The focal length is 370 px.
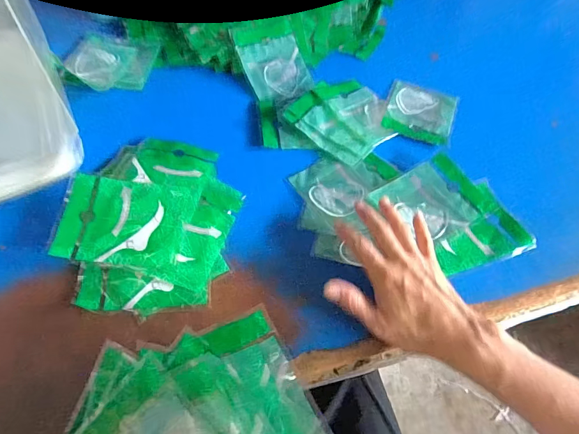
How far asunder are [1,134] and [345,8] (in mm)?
639

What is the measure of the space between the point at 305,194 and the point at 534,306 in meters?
0.29

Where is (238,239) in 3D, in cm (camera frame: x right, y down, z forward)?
(-5.9, 2.6, 43.4)

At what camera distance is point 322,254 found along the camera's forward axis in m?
0.43

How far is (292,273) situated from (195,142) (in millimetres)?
232

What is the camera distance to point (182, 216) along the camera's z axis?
1.399 feet

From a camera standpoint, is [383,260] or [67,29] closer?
[383,260]

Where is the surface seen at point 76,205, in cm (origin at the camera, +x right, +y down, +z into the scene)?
(-23.7, -1.3, 41.5)

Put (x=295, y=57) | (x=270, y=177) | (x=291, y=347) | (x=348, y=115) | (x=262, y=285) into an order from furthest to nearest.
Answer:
(x=295, y=57) → (x=348, y=115) → (x=270, y=177) → (x=262, y=285) → (x=291, y=347)

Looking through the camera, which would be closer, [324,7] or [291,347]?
[291,347]

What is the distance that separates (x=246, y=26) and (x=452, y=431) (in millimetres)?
1055

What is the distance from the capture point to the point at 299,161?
0.51 m

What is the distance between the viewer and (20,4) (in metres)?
0.56

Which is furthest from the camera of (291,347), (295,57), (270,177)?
(295,57)

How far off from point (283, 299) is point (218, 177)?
0.18 meters

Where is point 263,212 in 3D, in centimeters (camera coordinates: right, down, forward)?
(-3.2, -0.6, 46.0)

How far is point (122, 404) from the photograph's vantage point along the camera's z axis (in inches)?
11.23

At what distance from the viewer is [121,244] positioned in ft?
1.32

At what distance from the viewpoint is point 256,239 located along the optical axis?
439 millimetres

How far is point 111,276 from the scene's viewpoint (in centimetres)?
38.9

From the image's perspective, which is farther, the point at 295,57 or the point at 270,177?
the point at 295,57

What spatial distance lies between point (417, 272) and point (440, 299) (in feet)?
0.11

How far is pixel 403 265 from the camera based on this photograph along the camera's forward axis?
0.37 m
